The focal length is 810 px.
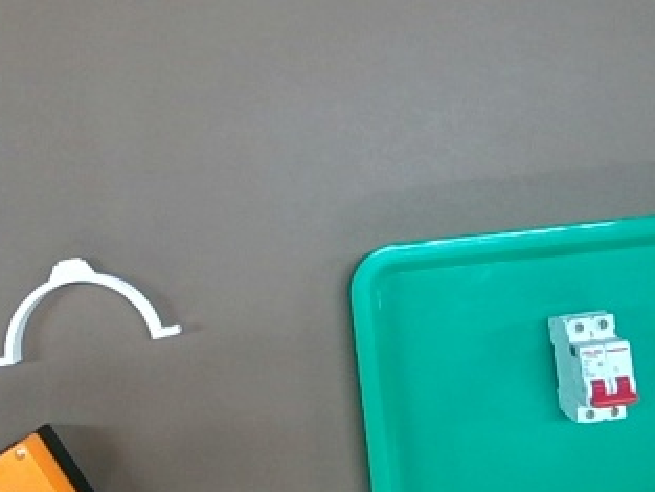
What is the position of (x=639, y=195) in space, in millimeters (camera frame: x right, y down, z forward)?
(242, -39, 647)

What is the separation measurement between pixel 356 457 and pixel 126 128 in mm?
316

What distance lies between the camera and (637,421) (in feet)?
2.135

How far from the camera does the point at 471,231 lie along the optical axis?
2.108 feet

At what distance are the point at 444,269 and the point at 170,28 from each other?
0.286m

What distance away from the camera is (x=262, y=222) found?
2.084 ft

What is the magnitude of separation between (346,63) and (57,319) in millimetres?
304

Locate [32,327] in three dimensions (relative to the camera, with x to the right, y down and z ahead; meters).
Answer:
(-0.234, 0.065, 0.629)

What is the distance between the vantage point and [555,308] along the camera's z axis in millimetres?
646

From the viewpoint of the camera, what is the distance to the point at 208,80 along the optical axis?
631 mm

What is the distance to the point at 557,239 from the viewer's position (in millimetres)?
622

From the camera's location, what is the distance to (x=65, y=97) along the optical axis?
2.054 ft

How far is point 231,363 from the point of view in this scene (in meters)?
0.637

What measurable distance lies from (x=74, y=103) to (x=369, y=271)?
266mm

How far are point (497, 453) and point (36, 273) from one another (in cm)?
39.0

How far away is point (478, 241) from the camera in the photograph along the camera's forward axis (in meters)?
0.618

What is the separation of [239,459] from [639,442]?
314 millimetres

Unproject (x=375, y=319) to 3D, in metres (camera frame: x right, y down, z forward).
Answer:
(0.036, 0.055, 0.619)
